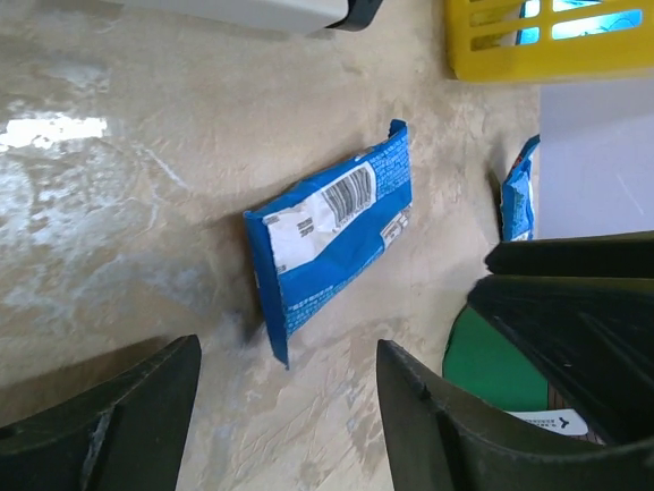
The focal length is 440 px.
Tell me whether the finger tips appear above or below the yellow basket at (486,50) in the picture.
below
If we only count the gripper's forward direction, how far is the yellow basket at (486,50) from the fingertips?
0.216 meters
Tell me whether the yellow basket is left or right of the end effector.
right
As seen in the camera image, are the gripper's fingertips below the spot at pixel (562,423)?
no
